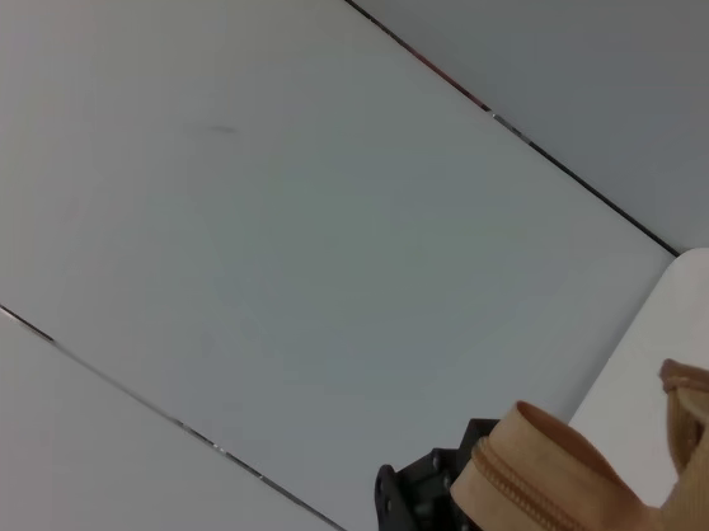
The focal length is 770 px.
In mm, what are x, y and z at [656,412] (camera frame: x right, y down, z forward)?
(241, 117, 615)

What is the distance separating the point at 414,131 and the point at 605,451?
1.088ft

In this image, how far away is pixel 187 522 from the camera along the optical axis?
0.70 meters

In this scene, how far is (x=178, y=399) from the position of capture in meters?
0.70

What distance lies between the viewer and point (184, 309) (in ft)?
2.29

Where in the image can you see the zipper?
(535, 501)

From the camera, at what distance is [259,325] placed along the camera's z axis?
70.8 cm

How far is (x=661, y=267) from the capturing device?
29.71 inches

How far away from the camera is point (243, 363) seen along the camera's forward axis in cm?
70.6

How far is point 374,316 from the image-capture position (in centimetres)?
72.1

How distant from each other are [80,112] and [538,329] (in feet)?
1.53

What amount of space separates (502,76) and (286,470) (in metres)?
0.41

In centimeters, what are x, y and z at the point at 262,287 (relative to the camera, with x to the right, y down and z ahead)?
(-8.5, 2.0, 70.9)

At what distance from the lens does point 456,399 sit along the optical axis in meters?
0.73

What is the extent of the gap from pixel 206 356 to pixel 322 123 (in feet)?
0.78
